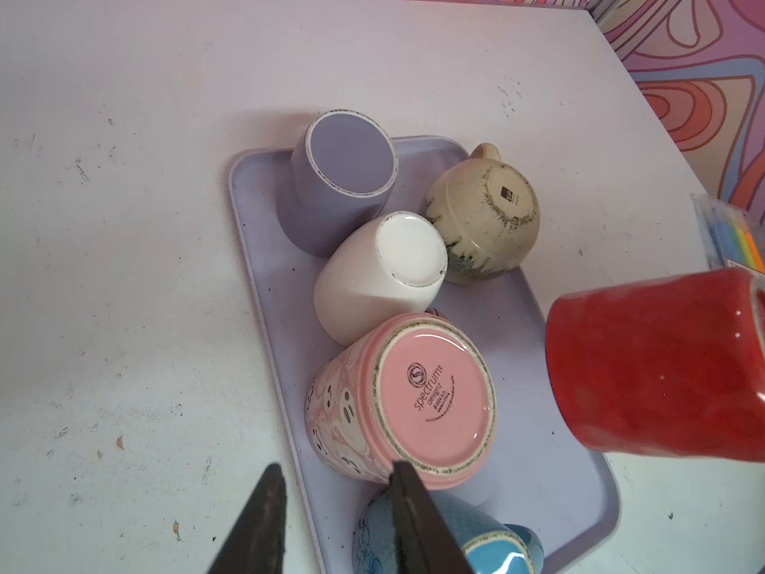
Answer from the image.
Operator: What's the camera depth reading for the cream mug located at 481,207, in millimeters?
Robot: 310
Operator: Which way is the cream mug located at 481,207 from the fingertips, left or right, and how far, in millimeters? Positive means right.
Robot: +116
Operator: Give me the side offset to the red mug located at 674,369, measured from the fingertips. Give it in millimeters. Positive means right.
Robot: +153
Operator: How much more forward travel do the fingers need to be level with the red mug located at 674,369, in millimeters?
Robot: 74
